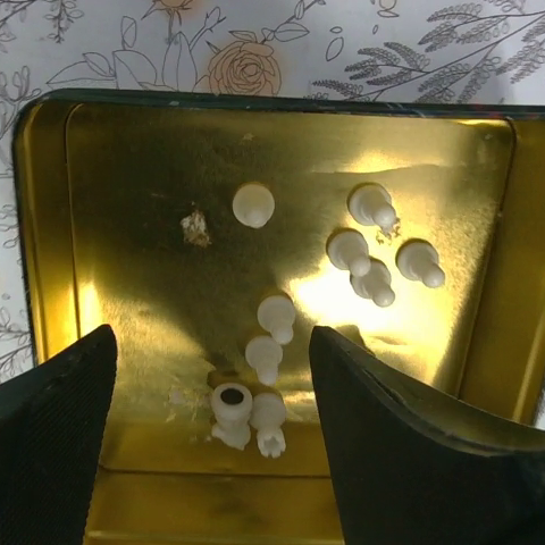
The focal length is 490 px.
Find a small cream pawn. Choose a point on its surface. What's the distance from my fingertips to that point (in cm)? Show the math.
Where the fingertips would meet: pixel (214, 338), depth ≈ 14.9 cm
Small cream pawn: pixel (418, 258), depth ≈ 19.0 cm
Ahead = object depth − fingertip depth = 19.0 − 14.9 = 4.1 cm
Right of the fingertips ≈ 7.9 cm
Down from the fingertips ≈ -2.6 cm
Straight-line distance = √(ahead² + right² + down²) = √(4.1² + 7.9² + (-2.6)²) = 9.3 cm
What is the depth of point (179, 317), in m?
0.209
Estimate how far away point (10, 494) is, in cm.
7.5
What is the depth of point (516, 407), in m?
0.176
